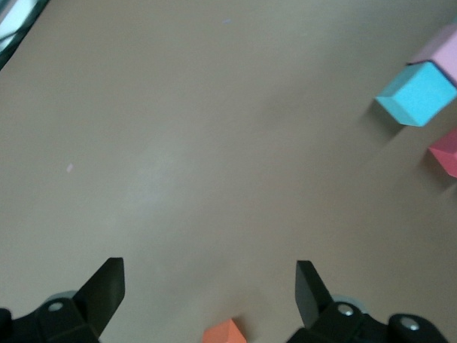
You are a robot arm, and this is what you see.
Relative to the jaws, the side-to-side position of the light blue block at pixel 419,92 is 25.9cm right.
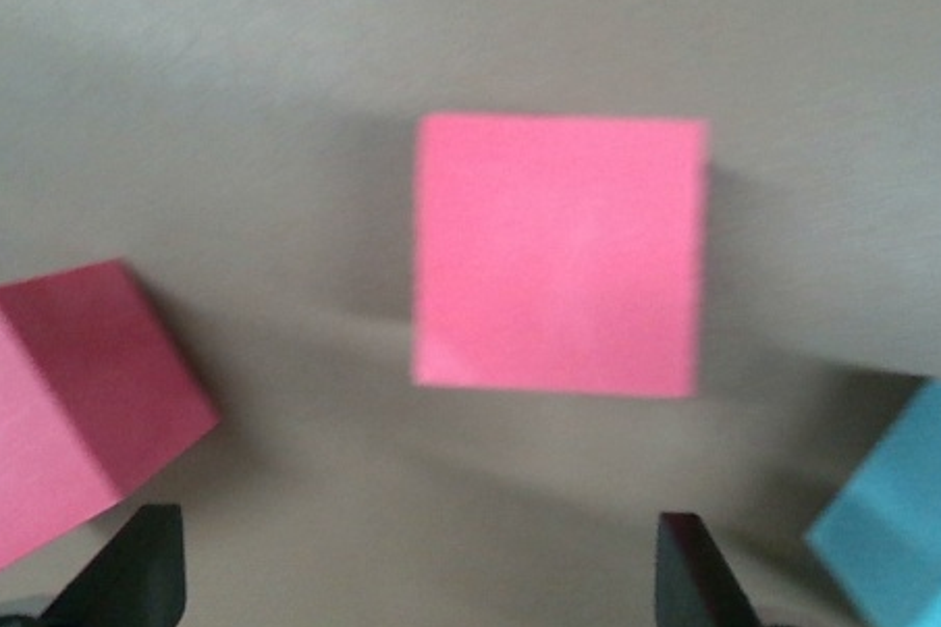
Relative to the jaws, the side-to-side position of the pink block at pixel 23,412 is 9.3cm left.
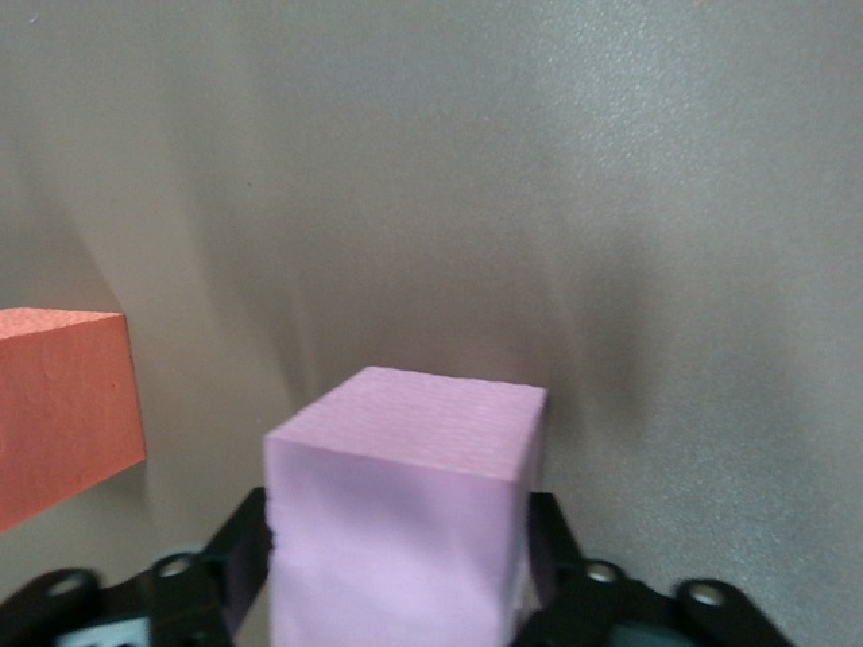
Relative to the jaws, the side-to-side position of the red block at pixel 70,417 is 12.1cm left.
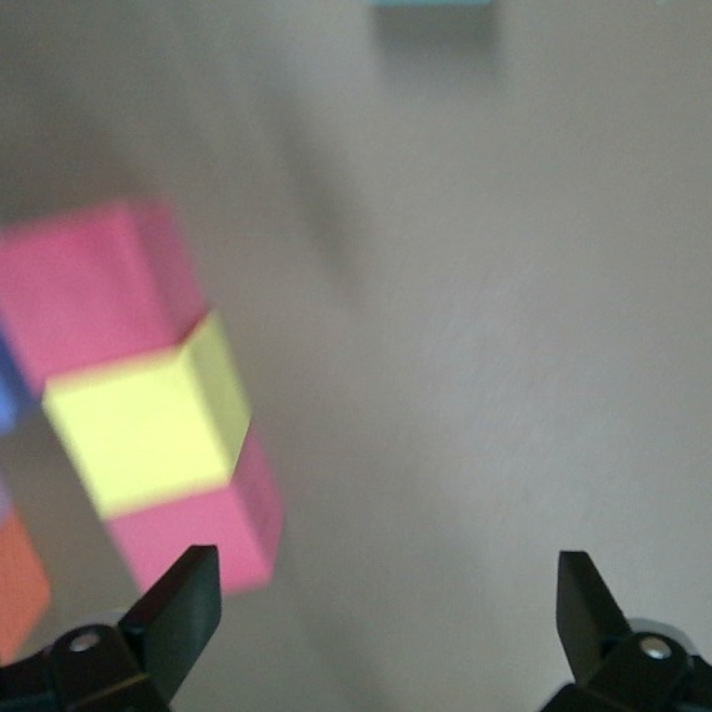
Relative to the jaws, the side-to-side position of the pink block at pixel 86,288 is 12.2cm left.
